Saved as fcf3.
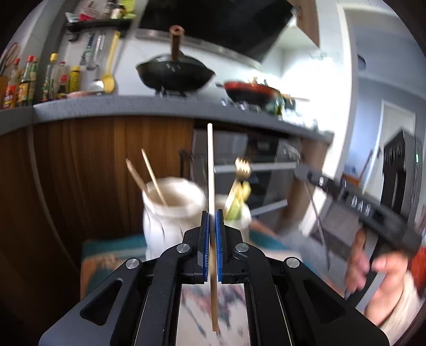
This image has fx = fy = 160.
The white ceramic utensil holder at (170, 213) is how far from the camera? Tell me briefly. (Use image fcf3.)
Depth: 17.9 centimetres.
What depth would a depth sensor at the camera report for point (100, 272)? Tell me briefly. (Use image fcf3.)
Roughly 19.7 centimetres.
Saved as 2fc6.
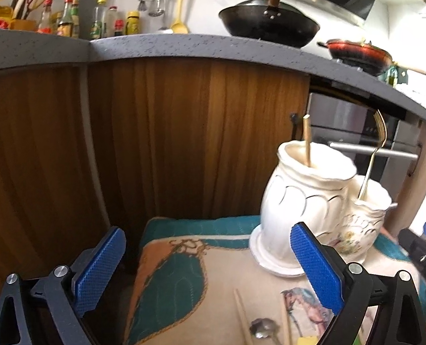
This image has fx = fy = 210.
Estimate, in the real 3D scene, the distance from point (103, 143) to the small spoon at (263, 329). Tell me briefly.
Roughly 43.7 centimetres.
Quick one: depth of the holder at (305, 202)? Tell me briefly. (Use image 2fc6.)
About 17.3 centimetres.
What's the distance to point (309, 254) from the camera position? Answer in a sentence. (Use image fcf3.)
Point (309, 254) sits about 95.0 centimetres away.
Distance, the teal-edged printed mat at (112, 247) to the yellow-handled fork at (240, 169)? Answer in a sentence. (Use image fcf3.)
It's about 29.8 centimetres.
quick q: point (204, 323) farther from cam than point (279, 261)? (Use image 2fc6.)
Nope.
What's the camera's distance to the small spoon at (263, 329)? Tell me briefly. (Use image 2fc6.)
Approximately 16.5 centimetres.
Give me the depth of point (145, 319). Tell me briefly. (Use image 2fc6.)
About 16.6 centimetres.
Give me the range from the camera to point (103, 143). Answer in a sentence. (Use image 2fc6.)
It's about 39.7 centimetres away.
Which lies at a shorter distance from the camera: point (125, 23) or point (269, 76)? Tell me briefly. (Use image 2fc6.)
Point (269, 76).
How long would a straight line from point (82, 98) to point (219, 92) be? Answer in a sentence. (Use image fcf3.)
The distance is about 94.6 centimetres.
